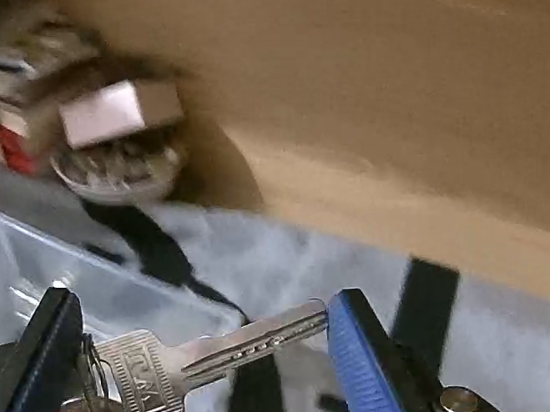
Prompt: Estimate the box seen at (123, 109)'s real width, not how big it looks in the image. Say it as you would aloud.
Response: Forty millimetres.

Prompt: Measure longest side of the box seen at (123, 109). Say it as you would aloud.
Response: Ninety-five millimetres.

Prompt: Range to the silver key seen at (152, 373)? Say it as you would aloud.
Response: One hundred twelve millimetres.

